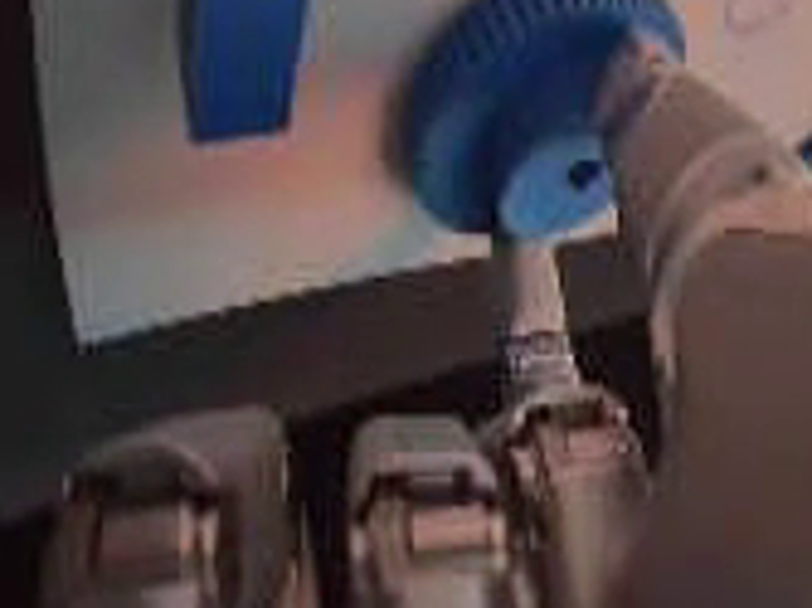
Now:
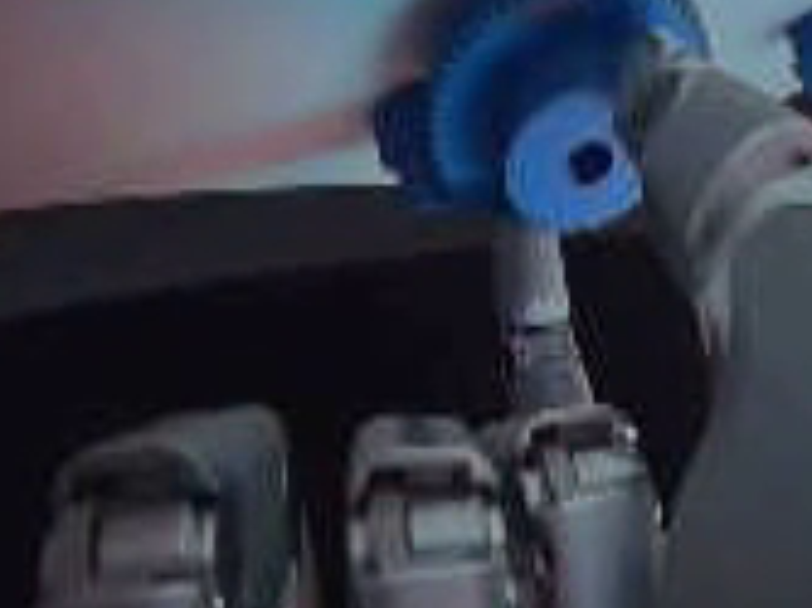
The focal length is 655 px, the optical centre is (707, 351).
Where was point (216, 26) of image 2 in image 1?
[761, 99]
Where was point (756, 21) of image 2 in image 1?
out of view
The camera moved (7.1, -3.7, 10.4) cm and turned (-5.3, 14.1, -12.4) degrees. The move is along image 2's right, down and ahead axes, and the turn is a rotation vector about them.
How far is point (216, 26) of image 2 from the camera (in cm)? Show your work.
In image 1: (761, 99)
Lens distortion: too large to triangulate
Estimated depth ≈ 9.1 cm
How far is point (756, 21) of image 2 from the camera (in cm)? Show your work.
In image 1: out of view, so can't triangulate
Estimated depth ≈ 19.0 cm
